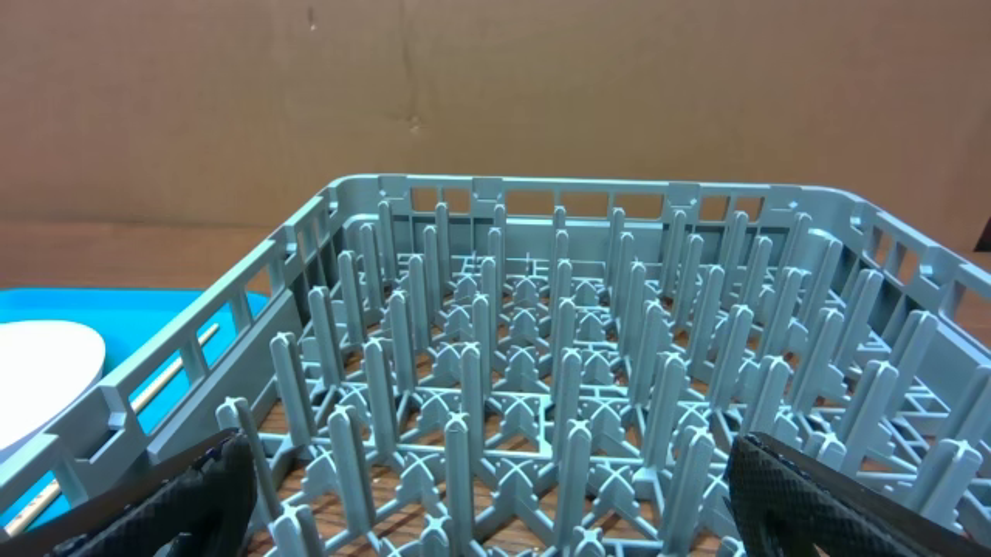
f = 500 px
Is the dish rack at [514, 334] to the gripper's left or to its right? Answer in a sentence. With the gripper as reference, the dish rack at [514, 334] sits to the right.
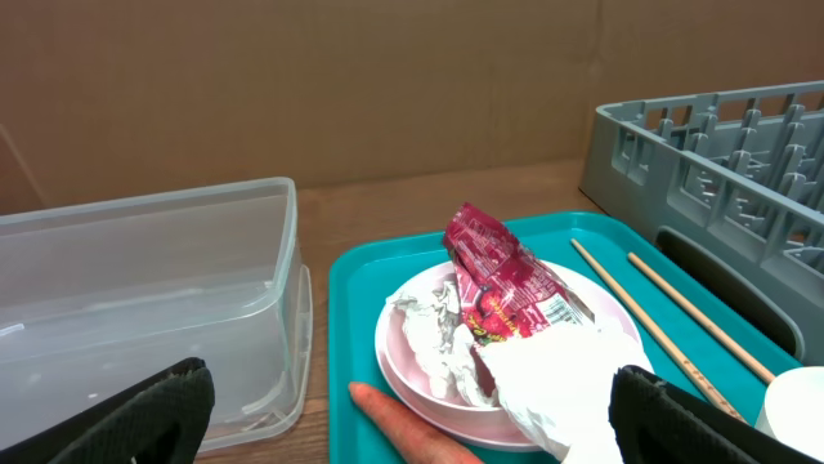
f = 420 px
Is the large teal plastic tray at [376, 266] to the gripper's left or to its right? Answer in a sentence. With the gripper as reference, the large teal plastic tray at [376, 266] sits to the left.
